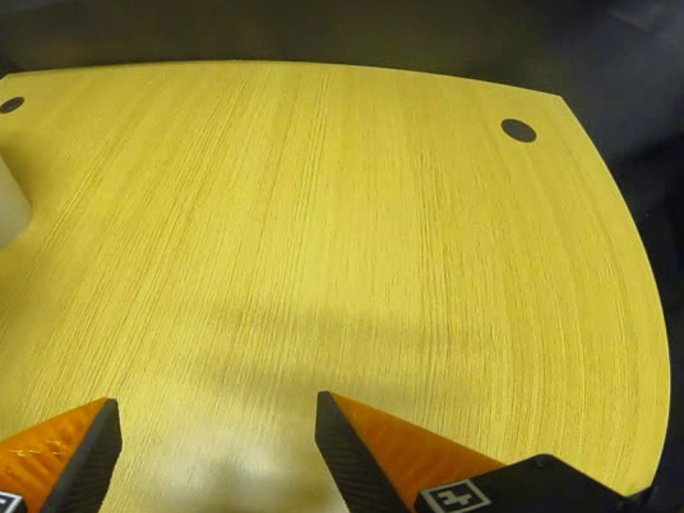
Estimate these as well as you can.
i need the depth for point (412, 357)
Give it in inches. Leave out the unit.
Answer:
13.5
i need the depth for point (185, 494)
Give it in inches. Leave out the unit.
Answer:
9.9
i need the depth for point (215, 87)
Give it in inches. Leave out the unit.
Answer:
22.0
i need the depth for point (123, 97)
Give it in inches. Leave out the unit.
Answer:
21.2
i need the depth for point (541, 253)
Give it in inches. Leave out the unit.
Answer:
16.6
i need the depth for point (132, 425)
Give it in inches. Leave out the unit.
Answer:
10.9
